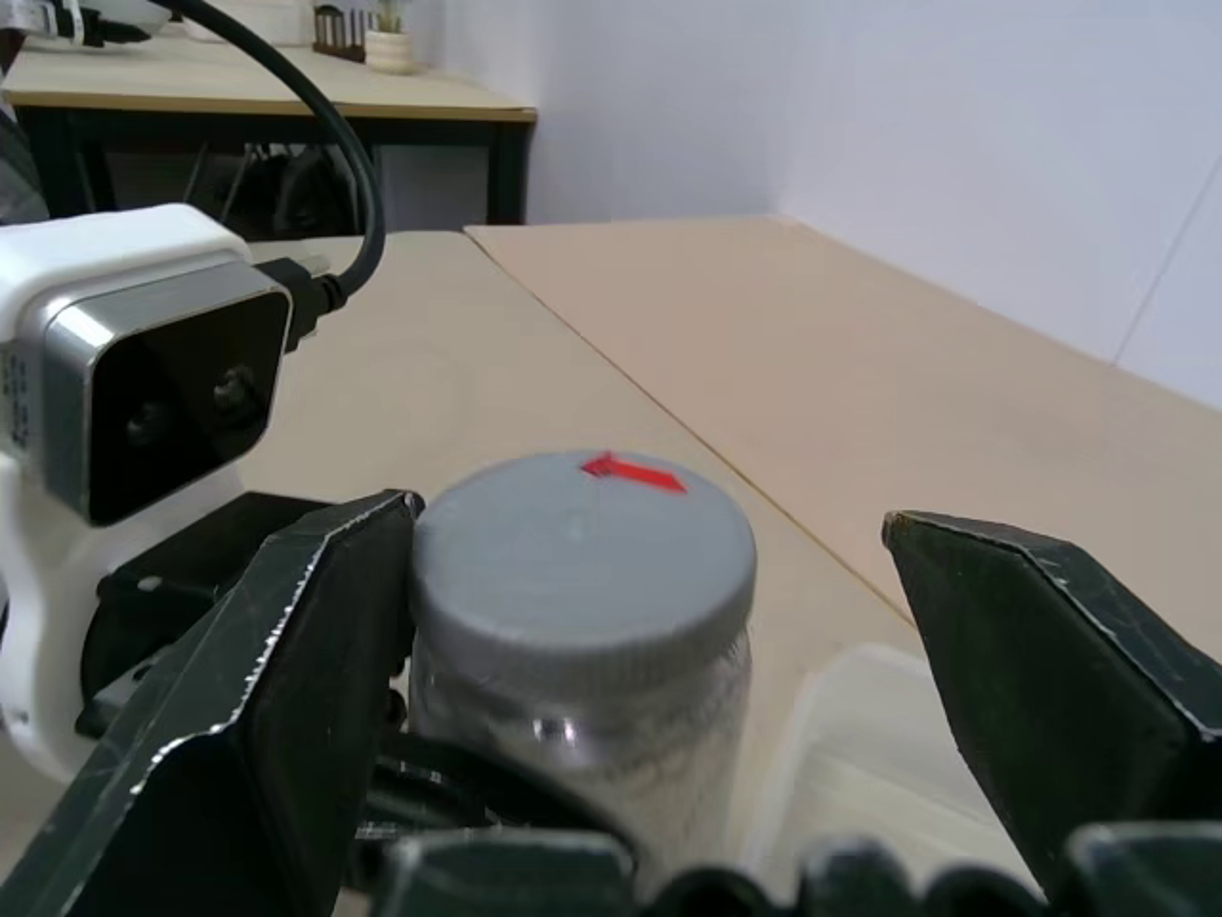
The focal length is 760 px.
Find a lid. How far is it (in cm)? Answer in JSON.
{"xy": [581, 543], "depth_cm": 9.3}
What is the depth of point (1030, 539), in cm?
7.8
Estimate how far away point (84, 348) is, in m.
0.105
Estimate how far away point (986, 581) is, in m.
0.080
